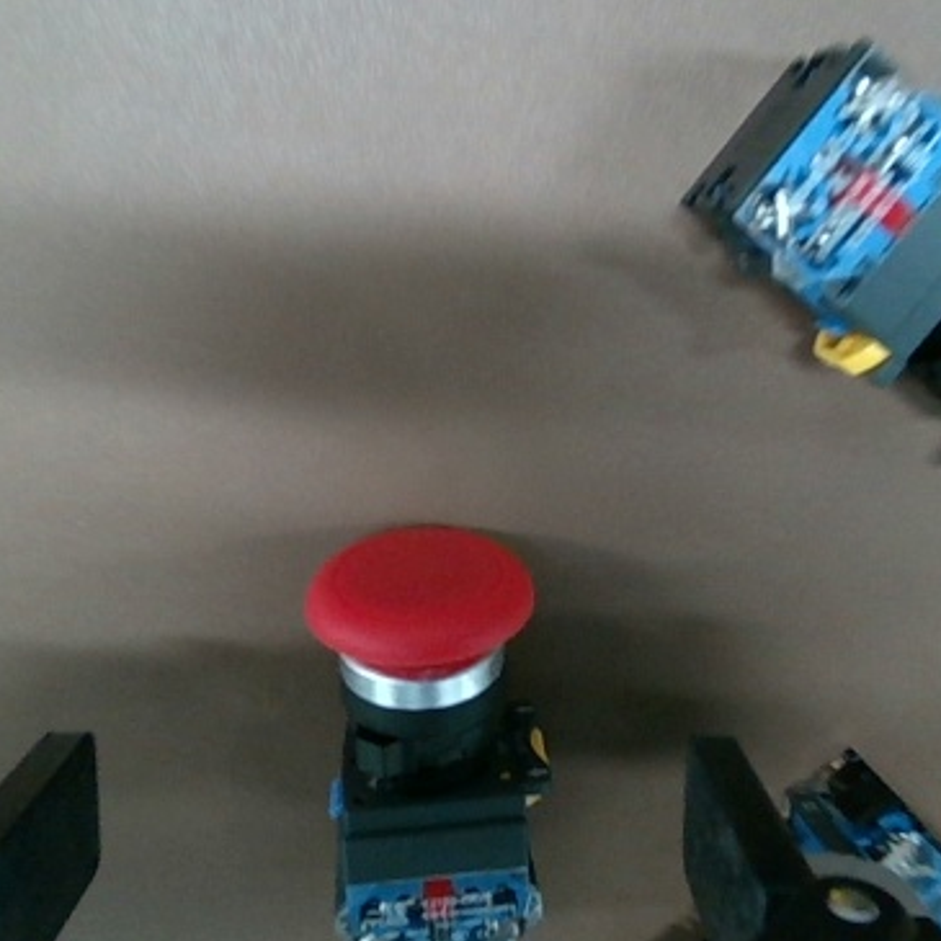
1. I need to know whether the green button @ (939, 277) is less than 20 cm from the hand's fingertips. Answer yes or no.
Yes.
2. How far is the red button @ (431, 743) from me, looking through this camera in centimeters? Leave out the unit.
17
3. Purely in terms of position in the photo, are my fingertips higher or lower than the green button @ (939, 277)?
Lower.
